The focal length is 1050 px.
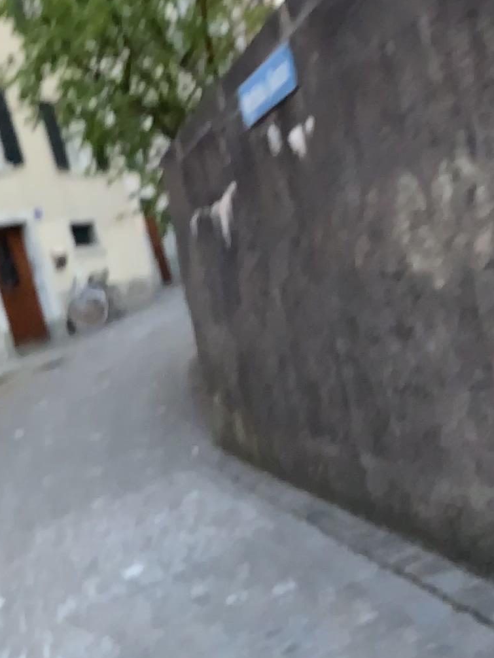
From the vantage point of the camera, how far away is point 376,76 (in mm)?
3827

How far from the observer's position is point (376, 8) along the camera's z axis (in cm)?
371

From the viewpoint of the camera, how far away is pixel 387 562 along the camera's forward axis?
4266 millimetres

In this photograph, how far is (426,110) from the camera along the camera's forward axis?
139 inches

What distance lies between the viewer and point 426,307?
384 centimetres

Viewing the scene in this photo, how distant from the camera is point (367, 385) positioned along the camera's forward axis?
4.52 m

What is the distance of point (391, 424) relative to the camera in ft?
14.3
